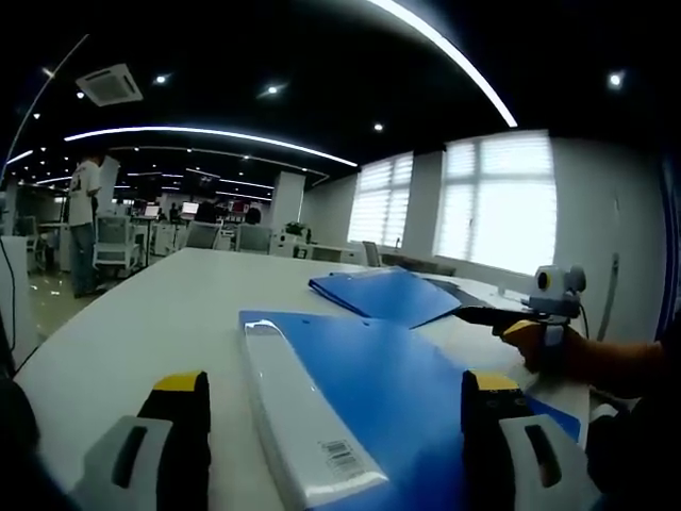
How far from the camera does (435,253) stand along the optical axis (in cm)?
301.0

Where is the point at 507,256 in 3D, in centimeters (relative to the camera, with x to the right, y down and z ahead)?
(191.2, -16.1, 202.1)

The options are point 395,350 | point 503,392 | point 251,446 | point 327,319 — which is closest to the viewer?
point 503,392

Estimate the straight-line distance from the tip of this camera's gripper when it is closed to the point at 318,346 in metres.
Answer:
0.089

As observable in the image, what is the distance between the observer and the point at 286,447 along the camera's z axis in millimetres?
77

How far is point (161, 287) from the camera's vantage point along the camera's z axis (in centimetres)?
29.0

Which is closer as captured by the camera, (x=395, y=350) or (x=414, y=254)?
(x=395, y=350)

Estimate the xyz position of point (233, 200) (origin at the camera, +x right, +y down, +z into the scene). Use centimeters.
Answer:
(-278.2, -184.4, 530.9)

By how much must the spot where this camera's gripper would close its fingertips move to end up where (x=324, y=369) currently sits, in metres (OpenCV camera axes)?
(-0.009, 0.031, 0.046)

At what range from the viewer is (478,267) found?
2.364m

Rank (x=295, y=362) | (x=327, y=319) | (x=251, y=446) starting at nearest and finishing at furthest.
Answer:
1. (x=251, y=446)
2. (x=295, y=362)
3. (x=327, y=319)

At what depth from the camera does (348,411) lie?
0.125 meters

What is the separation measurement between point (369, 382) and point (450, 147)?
3662 mm

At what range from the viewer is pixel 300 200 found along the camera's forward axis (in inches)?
228.73

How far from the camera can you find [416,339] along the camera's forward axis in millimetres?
279

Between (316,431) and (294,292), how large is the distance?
367mm

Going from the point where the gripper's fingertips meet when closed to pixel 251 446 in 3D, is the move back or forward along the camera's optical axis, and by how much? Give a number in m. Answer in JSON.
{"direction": "back", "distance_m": 0.036}

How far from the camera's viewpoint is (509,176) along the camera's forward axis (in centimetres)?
194.7

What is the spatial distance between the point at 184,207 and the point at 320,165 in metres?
3.619

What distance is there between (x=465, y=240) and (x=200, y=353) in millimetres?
3027

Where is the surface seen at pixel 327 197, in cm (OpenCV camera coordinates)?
(-32.1, -207.5, 619.2)

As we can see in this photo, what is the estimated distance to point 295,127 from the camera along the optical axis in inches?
137.64

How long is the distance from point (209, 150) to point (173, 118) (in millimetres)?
1466

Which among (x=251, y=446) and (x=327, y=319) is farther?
(x=327, y=319)

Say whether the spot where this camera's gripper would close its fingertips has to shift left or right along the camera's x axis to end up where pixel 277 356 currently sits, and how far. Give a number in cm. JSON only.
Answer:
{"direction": "left", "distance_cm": 4.6}

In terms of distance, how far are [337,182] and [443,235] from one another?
3768 millimetres
